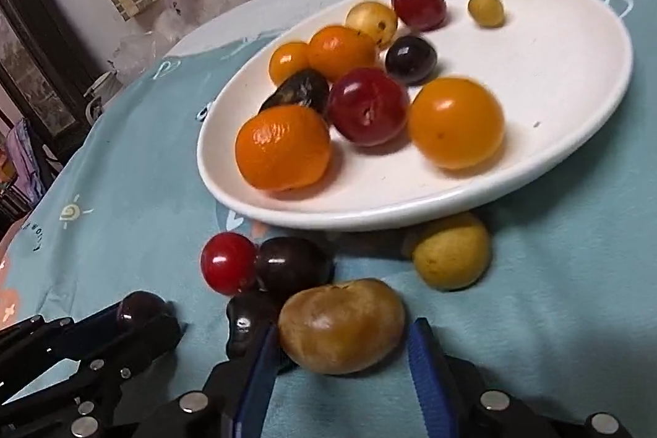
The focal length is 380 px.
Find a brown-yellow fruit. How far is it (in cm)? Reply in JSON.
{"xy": [341, 326], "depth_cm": 11.3}
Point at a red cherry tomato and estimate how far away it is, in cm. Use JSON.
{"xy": [227, 262], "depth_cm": 16.1}
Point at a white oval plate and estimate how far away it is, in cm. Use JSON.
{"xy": [566, 151], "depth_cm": 10.6}
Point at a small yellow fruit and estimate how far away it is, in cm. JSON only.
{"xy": [452, 252], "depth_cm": 12.5}
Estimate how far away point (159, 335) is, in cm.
15.7
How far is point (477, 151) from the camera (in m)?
0.136
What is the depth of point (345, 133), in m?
0.172
